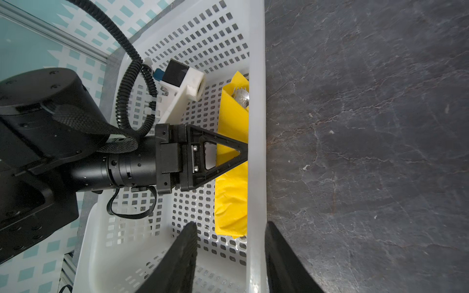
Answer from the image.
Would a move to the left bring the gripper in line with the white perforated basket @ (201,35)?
Yes.

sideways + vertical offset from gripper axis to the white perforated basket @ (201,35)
1.5 inches to the left, 4.2 inches up.

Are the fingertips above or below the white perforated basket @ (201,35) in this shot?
Below.

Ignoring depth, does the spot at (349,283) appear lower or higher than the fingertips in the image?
Lower.

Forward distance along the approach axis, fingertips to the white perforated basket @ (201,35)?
Approx. 7.9 inches.

